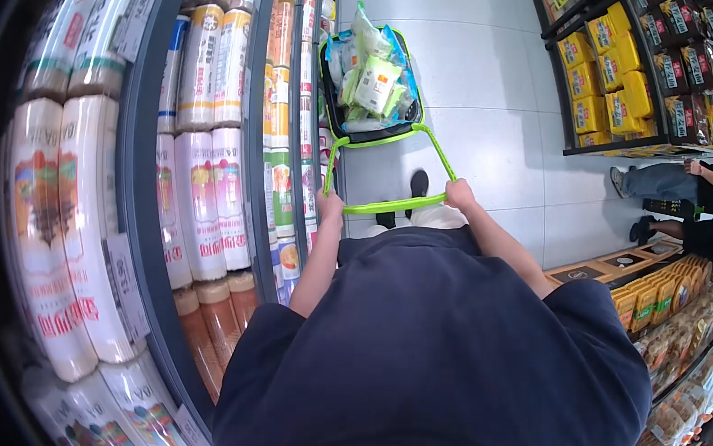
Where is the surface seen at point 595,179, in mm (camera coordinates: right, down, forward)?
(1674, -279, 1389)

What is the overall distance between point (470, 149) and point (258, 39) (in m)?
1.36

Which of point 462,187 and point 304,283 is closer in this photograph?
point 304,283

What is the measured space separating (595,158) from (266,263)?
2092 millimetres

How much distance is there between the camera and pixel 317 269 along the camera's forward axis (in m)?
0.54

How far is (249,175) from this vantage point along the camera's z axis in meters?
0.49

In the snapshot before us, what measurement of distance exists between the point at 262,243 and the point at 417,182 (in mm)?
1121

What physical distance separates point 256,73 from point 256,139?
14.2 cm

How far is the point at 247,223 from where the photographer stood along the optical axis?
474mm

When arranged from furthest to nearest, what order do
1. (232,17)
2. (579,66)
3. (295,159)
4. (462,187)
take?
(579,66), (295,159), (462,187), (232,17)

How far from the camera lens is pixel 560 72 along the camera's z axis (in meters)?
1.29

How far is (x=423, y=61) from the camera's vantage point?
4.828ft

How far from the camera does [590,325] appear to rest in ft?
0.61

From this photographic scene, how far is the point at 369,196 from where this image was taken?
4.938ft

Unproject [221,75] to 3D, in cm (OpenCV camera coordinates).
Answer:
(-25.6, -26.0, 41.0)

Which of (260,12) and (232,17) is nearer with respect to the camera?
(232,17)

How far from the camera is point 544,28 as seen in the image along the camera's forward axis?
4.117ft

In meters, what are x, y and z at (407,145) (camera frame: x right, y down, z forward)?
(0.275, -0.422, 1.444)

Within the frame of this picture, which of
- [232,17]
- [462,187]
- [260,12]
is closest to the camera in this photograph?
[232,17]

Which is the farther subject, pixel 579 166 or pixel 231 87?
pixel 579 166

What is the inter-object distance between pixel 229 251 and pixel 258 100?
0.30 metres

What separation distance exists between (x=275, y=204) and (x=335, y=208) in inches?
8.38

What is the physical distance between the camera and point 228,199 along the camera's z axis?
0.45 meters
